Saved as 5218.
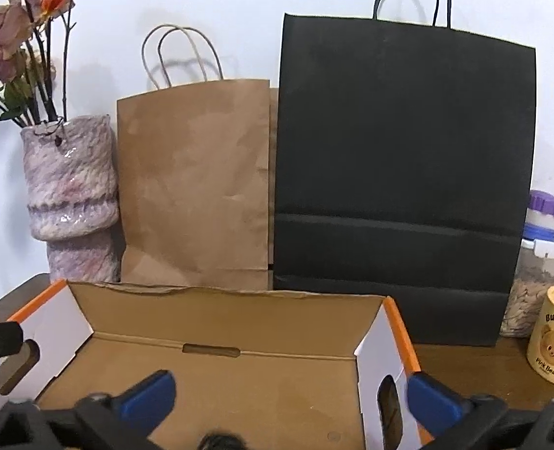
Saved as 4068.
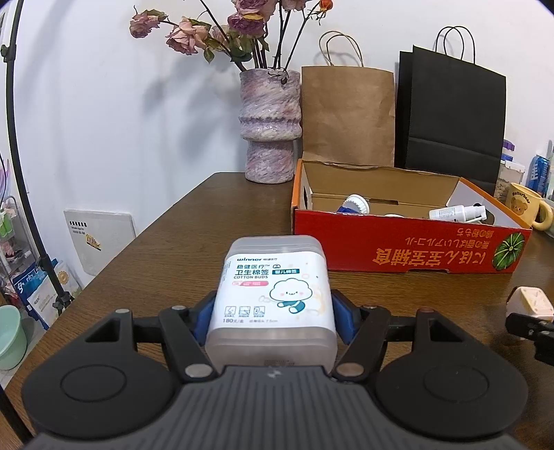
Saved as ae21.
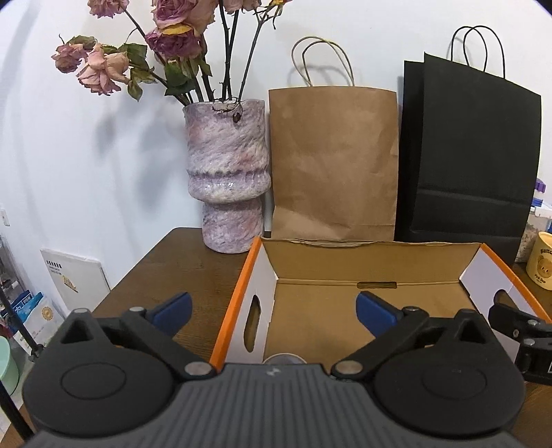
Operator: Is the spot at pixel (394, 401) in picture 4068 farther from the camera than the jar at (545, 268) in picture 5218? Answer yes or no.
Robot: no
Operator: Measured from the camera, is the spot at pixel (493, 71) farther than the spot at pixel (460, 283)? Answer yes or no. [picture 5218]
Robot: no
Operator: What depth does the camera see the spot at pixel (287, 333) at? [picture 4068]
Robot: about 102 mm
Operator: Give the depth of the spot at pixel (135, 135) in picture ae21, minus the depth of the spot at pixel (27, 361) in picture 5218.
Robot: 222 mm
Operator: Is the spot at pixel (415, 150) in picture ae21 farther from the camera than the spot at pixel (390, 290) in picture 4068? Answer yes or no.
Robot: yes
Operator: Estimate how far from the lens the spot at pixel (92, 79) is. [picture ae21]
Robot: about 213 mm
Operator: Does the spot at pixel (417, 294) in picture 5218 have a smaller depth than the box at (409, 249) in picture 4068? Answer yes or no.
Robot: no
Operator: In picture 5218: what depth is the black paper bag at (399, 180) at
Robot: about 325 mm
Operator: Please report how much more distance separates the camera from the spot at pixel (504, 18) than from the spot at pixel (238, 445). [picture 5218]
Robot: about 125 mm
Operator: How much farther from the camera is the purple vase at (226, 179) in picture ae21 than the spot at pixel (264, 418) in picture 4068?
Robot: 310 mm
